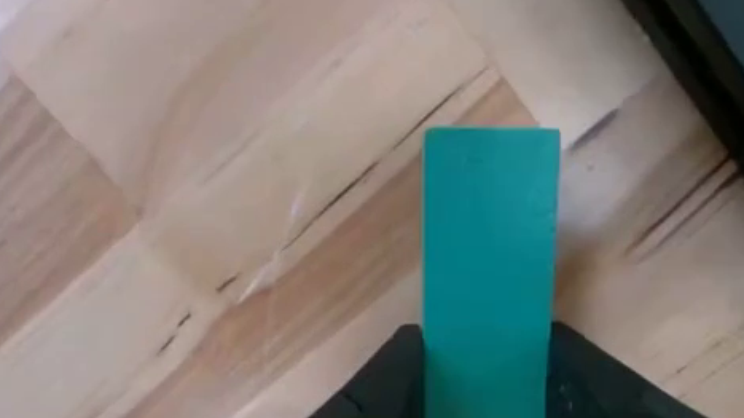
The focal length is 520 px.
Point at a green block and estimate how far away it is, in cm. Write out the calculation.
Position in the image: (491, 166)
Edge pixels: (423, 311), (550, 313)
Size in the image = sqrt((550 - 423)**2 + (313 - 311)**2) = 127 px
Real size ~ 2.3 cm
Depth = focal length * real size / size in the image = 520 * 2.3 / 127 = 9.4 cm
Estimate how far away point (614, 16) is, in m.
0.106
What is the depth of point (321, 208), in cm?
11.3
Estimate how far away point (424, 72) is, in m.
0.108
